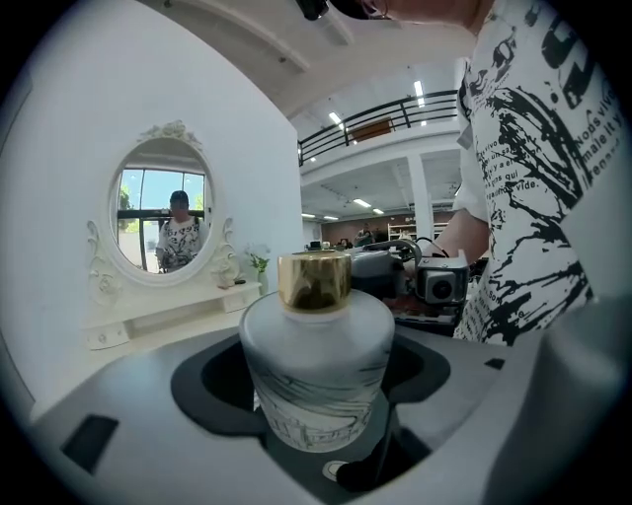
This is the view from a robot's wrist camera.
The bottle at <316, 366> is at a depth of 62 millimeters.
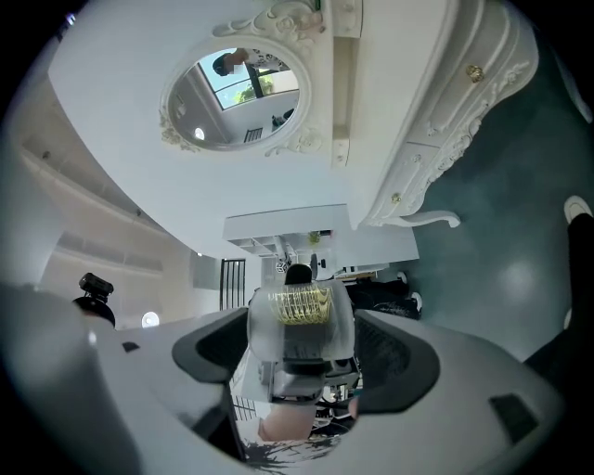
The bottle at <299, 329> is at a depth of 93 millimeters.
